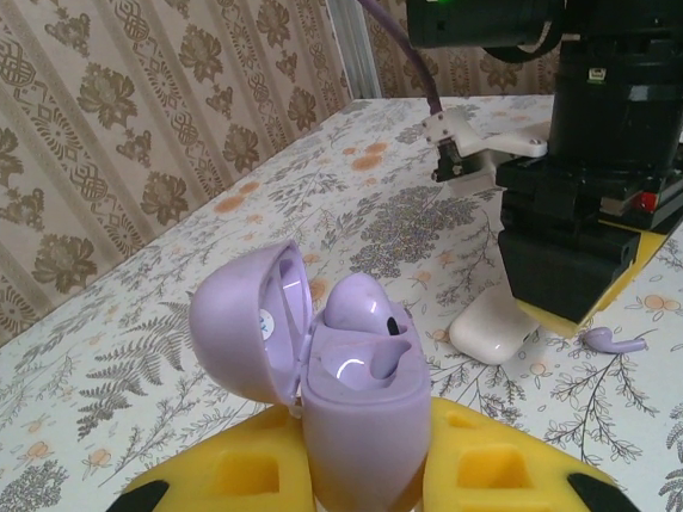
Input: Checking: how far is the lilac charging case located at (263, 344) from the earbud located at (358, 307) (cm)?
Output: 2.8 centimetres.
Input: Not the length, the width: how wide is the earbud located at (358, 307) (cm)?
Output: 1.2 centimetres.
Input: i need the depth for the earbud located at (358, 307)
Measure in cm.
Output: 8.8 centimetres.
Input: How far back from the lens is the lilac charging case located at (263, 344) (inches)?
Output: 2.5 inches.
